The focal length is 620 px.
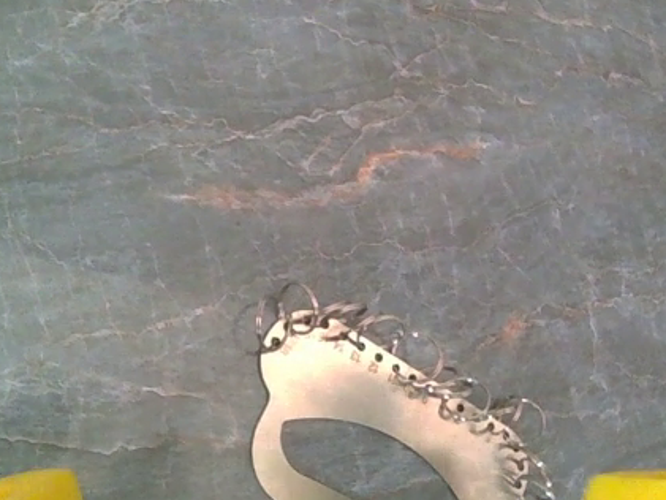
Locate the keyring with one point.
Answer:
(358, 386)

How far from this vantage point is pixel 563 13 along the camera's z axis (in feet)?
1.34

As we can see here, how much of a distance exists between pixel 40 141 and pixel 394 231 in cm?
15.9

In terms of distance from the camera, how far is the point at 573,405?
32.9 centimetres

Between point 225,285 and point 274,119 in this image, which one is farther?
point 274,119

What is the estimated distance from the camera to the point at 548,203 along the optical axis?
14.07 inches

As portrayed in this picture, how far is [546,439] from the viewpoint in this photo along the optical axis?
12.42 inches

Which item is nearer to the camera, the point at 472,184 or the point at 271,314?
the point at 271,314

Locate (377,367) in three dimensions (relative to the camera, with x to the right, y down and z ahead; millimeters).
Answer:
(21, 54, 283)

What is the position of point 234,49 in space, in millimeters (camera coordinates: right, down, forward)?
(-45, -93, 294)

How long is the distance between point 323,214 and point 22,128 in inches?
5.01

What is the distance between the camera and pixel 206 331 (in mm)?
256

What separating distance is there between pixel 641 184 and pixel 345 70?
22.0 centimetres

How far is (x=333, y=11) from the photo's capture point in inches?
12.76

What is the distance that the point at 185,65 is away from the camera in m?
0.28

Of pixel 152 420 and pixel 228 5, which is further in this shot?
pixel 228 5

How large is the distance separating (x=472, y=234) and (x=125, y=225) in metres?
0.17

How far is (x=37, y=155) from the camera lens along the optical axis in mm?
246
